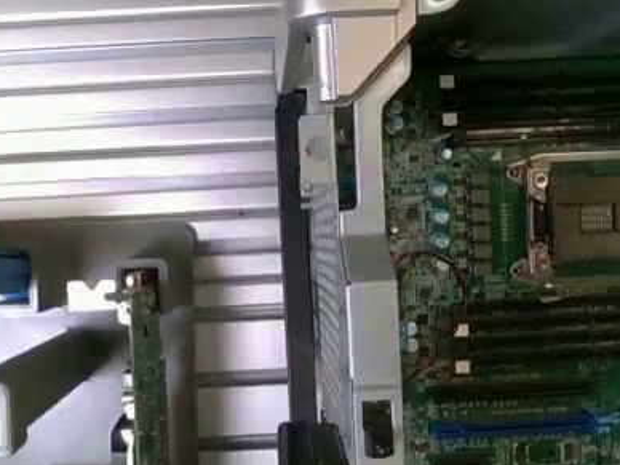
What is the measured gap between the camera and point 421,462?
36.3 cm

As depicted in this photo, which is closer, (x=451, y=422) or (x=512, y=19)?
(x=512, y=19)

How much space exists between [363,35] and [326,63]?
1.5cm

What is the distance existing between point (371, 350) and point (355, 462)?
3.8cm

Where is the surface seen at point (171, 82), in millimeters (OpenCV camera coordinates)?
(-83, -89, 373)

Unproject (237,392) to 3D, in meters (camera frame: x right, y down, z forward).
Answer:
(-0.044, 0.096, 0.373)

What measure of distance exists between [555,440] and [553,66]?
0.704ft

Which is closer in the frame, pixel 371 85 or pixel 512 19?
pixel 371 85

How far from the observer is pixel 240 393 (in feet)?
1.224

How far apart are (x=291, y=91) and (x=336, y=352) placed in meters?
0.141

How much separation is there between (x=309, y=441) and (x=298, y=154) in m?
0.236

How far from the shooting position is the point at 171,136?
1.222ft

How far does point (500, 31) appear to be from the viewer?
32.2 cm

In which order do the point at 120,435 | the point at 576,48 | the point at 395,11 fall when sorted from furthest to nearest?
the point at 576,48 → the point at 120,435 → the point at 395,11

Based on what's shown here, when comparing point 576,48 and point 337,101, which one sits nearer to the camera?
point 337,101

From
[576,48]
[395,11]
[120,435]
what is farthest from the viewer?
[576,48]

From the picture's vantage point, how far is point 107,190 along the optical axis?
37.0 centimetres

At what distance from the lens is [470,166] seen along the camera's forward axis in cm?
36.7

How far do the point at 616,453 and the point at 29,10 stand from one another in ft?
1.424

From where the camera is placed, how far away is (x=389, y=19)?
0.214 meters

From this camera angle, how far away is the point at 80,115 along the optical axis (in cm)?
36.9

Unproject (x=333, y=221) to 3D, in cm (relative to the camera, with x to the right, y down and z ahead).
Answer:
(0.8, -0.4, 24.1)

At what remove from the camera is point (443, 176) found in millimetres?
366
